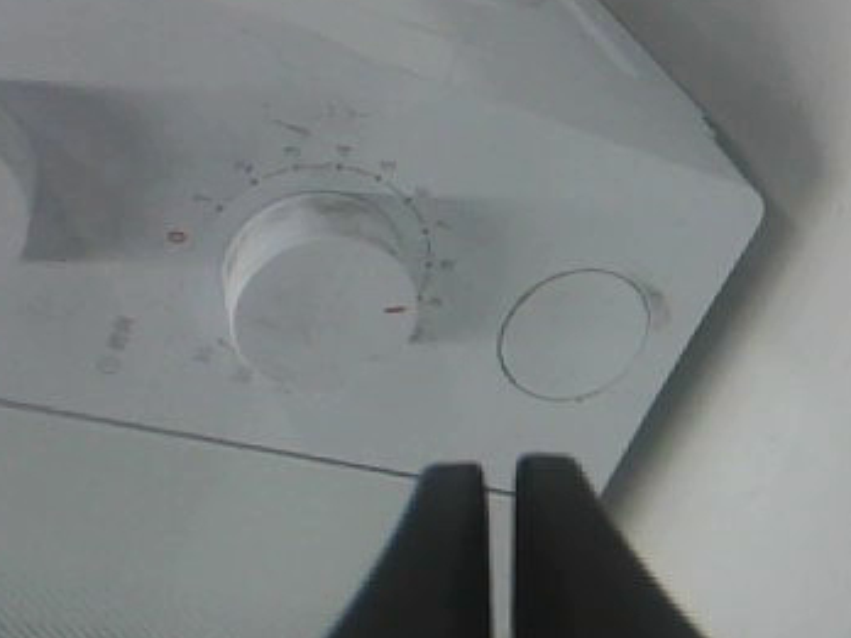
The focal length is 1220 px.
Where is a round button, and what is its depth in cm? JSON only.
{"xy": [571, 338], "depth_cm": 27.2}
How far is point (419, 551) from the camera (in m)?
0.10
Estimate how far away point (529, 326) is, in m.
0.27
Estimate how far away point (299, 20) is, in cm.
22.8
